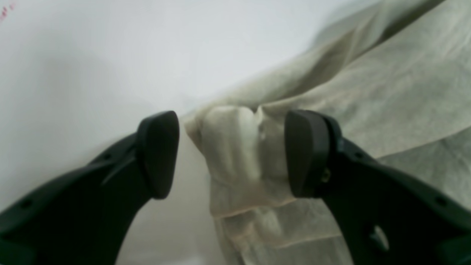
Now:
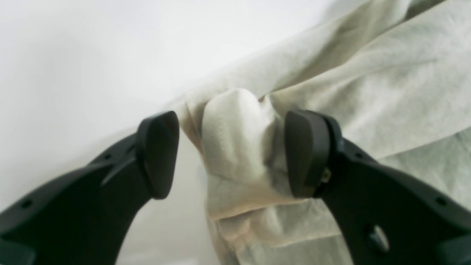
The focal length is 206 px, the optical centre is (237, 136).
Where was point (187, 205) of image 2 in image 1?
[193, 207]
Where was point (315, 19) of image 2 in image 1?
[306, 45]
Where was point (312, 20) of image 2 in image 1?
[303, 46]
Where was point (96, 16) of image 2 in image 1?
[119, 41]
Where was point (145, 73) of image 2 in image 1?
[159, 90]
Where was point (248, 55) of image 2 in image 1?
[248, 75]
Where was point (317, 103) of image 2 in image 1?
hidden
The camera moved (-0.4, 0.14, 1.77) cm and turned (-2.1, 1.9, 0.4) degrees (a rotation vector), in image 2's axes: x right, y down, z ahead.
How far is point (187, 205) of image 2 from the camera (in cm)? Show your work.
In image 1: (193, 207)
Lens distortion: small
With the camera's turn undone = (193, 207) rotated by (2.1, -1.9, -0.4) degrees = (187, 199)
Shift in y = 199 - 205 = -6 px, too small to triangulate
Depth ≈ 15.5 cm
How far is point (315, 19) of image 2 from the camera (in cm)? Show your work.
In image 1: (306, 45)
Lens distortion: small
With the camera's turn undone = (306, 45) rotated by (2.1, -1.9, -0.4) degrees = (299, 36)
Shift in y = 36 - 19 = 17 px
Pixels from centre = 36 - 136 = -100 px
Depth = (focal length · move down - pixels from centre · move ahead) / shift = (206 · 0.14 - (-100) · 1.77) / 17 = (28.84 - (-177)) / 17 = 205.84 / 17 = 12.1 cm
